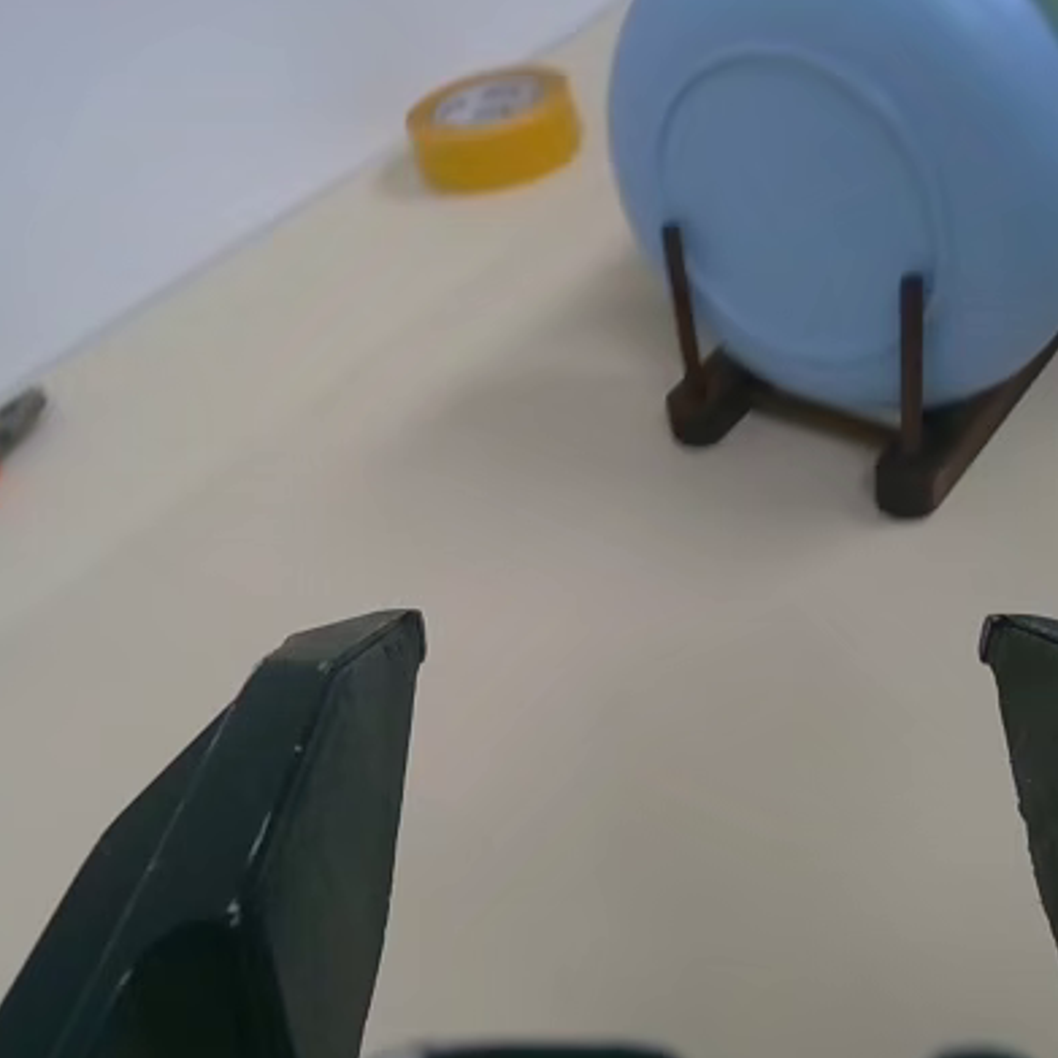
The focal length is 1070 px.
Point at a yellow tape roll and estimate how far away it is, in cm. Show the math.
Location: (493, 125)
Opposite edges: (412, 152), (577, 111)
Apparent size = √((577 − 412)² + (152 − 111)²) = 170 px
Actual size ≈ 9.8 cm
Depth = focal length × actual size / apparent size = 1070 × 9.8 / 170 = 61.7 cm
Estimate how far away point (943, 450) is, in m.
0.35
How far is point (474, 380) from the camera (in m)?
0.47
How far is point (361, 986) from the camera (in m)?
0.08
